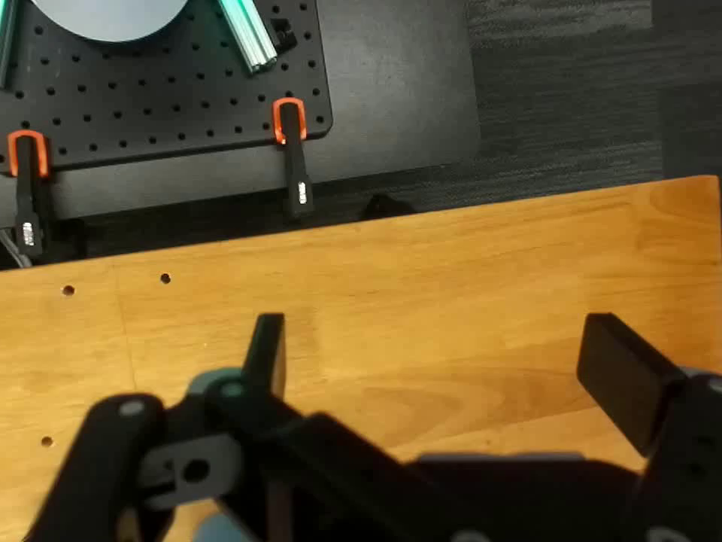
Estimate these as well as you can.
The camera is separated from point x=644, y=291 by 56.7 centimeters.
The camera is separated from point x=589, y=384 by 16.1 centimeters.
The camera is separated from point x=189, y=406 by 11.7 centimeters.
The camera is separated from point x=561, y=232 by 54.5 centimeters.
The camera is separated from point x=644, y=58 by 155.8 centimeters.
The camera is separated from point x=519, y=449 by 55.3 centimeters.
